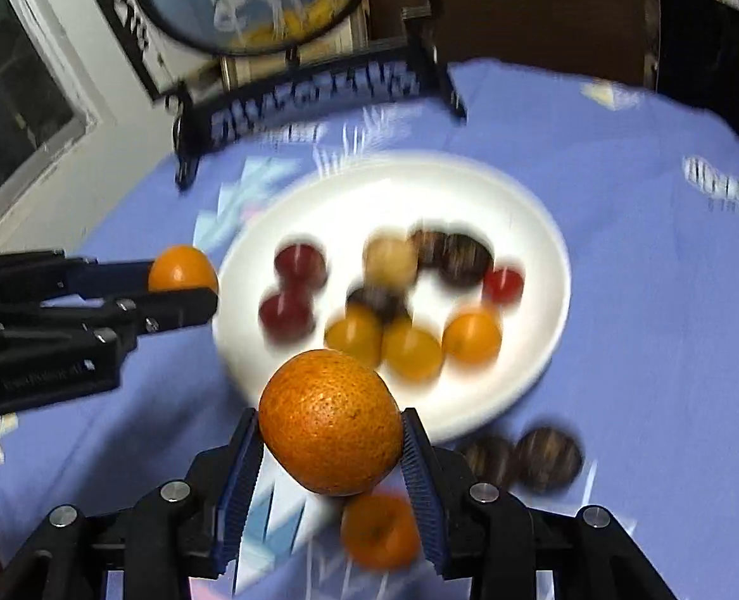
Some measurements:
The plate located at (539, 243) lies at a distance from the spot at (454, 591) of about 231 mm.
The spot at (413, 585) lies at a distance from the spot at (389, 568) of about 28 mm.
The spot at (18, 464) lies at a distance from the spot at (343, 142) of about 518 mm.
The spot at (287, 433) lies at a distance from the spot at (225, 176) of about 440 mm.
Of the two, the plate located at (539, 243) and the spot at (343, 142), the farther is the spot at (343, 142).
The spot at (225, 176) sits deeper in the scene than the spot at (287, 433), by 361 mm.
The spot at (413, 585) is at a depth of 166 mm.
